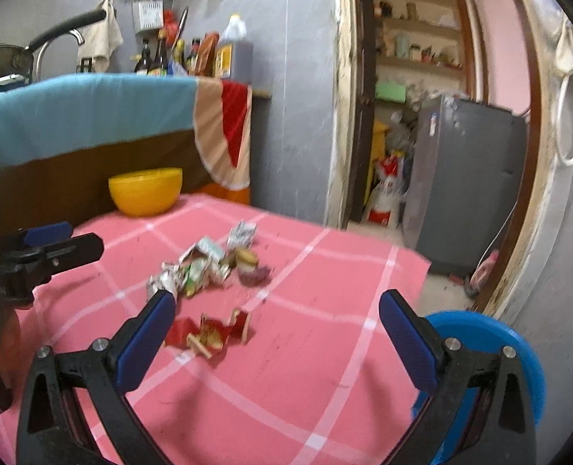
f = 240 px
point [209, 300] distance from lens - 204 millimetres
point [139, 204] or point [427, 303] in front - point [139, 204]
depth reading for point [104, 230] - 275 millimetres
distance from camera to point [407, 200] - 1350 millimetres
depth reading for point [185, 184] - 495 millimetres
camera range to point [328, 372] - 136 millimetres
